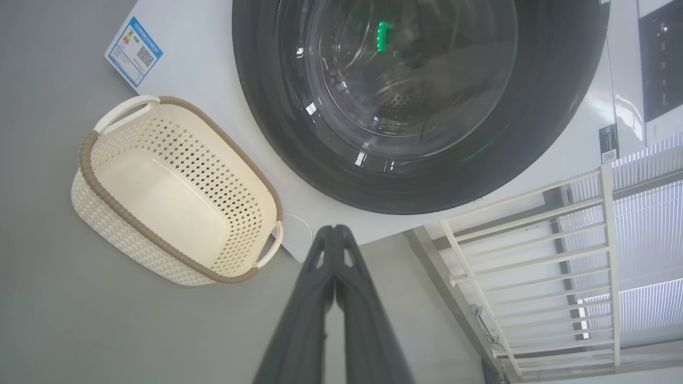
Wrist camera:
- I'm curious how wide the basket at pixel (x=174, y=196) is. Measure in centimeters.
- 28 cm
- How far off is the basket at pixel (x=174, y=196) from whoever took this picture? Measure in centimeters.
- 47 cm
